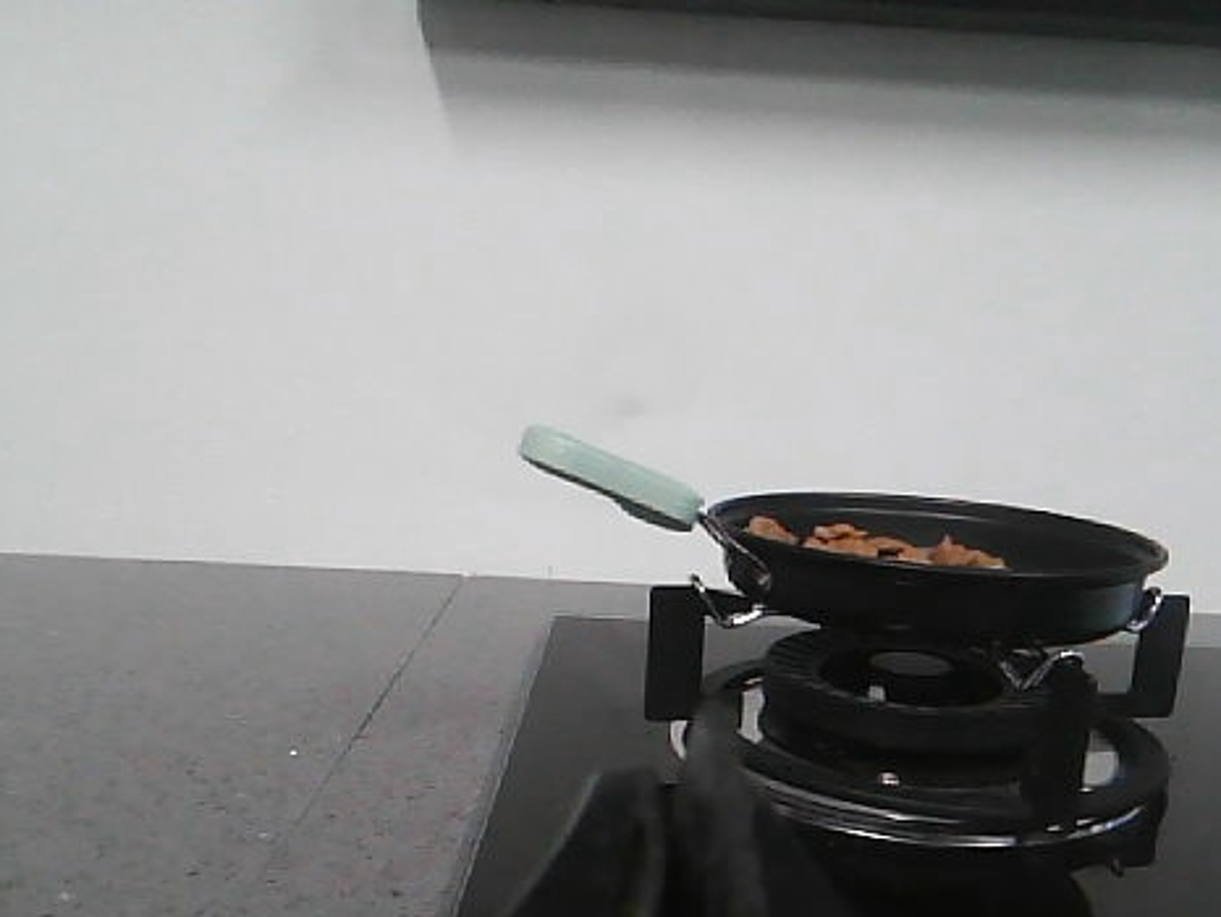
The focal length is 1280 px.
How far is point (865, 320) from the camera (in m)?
0.718
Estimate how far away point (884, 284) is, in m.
0.713
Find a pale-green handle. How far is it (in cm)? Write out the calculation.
Location: (609, 475)
Opposite edges: (523, 439), (700, 518)
Size in the image = √((700 - 523)² + (518 - 439)²) = 194 px
Real size ≈ 6.3 cm
Distance from the camera = focal length × real size / size in the image = 1280 × 6.3 / 194 = 41.6 cm
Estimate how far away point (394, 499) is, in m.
0.736
